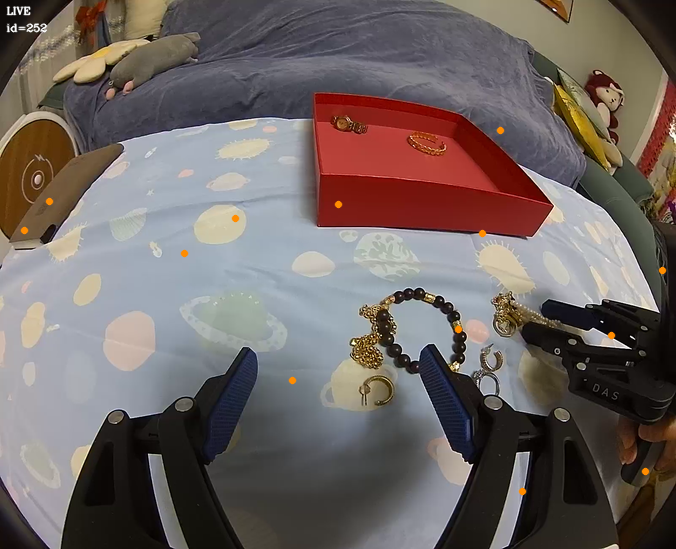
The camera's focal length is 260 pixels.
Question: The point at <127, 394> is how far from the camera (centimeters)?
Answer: 11.0 centimetres

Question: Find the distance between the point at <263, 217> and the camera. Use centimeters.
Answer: 20.2 centimetres

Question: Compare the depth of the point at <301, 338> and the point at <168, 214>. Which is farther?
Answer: The point at <168, 214>

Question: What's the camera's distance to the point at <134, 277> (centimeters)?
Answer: 15.6 centimetres

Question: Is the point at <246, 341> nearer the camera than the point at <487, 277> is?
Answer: Yes

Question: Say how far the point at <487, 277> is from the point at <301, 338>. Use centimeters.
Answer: 15.8 centimetres

